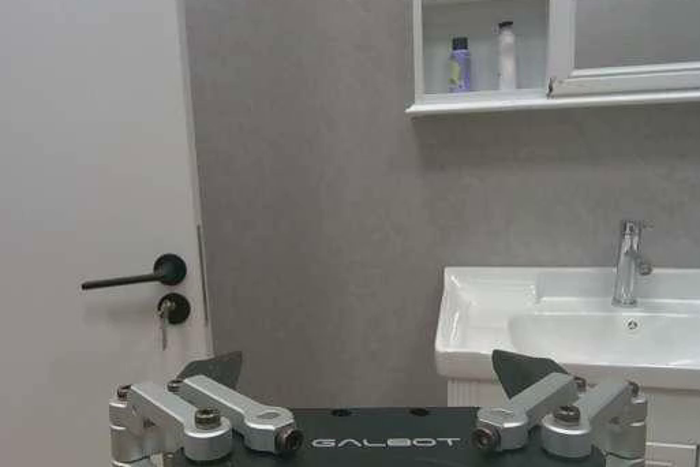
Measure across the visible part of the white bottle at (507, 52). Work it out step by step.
Physical span ≈ 14.4 cm
Opposite edges: (507, 21), (507, 89)
Span in the image = 89 − 21 = 68 px
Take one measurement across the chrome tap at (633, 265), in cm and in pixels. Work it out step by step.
Physical span ≈ 18.9 cm
Opposite edges: (630, 305), (638, 221)
Span in the image = √((638 − 630)² + (305 − 221)²) = 84 px
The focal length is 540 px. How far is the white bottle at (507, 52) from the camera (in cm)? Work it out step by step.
Depth = focal length × physical span / span in the image = 540 × 14.4 / 68 = 114.4 cm
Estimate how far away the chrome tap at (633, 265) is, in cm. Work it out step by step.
Depth = focal length × physical span / span in the image = 540 × 18.9 / 84 = 121.5 cm
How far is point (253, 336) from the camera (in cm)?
149.3
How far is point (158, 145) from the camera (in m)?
0.844
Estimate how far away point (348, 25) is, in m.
1.283
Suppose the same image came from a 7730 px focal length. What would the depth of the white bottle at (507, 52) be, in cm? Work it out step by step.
Depth = focal length × physical span / span in the image = 7730 × 14.4 / 68 = 1636.9 cm
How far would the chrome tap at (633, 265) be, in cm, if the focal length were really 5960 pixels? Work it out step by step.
Depth = focal length × physical span / span in the image = 5960 × 18.9 / 84 = 1341.0 cm
